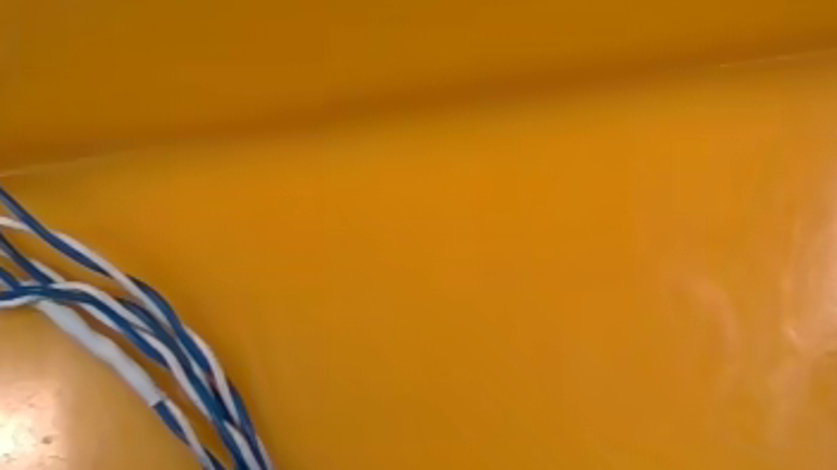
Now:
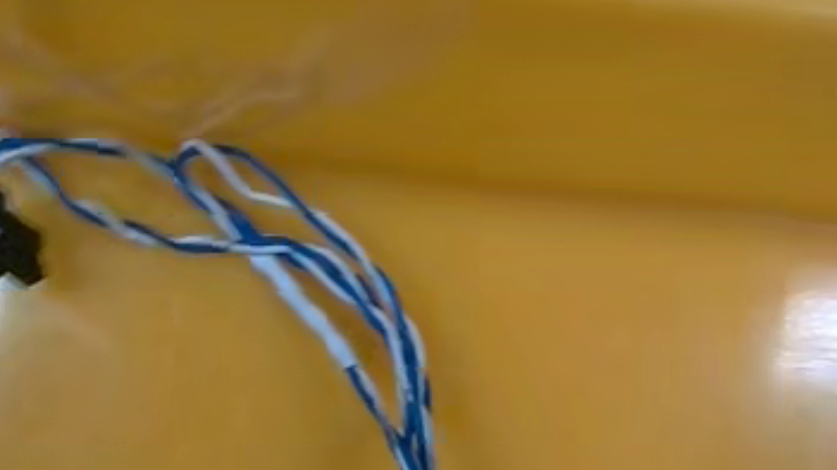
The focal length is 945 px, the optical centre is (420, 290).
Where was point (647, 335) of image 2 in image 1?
[498, 245]
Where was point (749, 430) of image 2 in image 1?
[645, 325]
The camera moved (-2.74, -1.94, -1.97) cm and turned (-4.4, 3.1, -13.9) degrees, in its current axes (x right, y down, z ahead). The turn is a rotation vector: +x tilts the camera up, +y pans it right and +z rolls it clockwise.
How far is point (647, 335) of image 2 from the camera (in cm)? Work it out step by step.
In image 1: (498, 245)
Lens distortion: small
Corrected for the turn = (498, 245) rotated by (4.4, -3.1, 13.9) degrees = (465, 187)
Parallax in x = 465 - 647 = -182 px
Pixels from centre = 465 - 420 = 45 px
Depth = (focal length * move right - pixels from centre * move ahead) / parallax = (945 * (-2.74) - 45 * (-1.97)) / (-182) = (-2589.3 - (-88.65)) / (-182) = -2500.65 / (-182) = 13.7 cm
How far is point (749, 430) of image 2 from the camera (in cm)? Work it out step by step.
In image 1: (645, 325)
Lens distortion: small
Corrected for the turn = (645, 325) rotated by (4.4, -3.1, 13.9) degrees = (586, 299)
Parallax in x = 586 - 749 = -163 px
Pixels from centre = 586 - 420 = 166 px
Depth = (focal length * move right - pixels from centre * move ahead) / parallax = (945 * (-2.74) - 166 * (-1.97)) / (-163) = (-2589.3 - (-327.02)) / (-163) = -2262.28 / (-163) = 13.9 cm
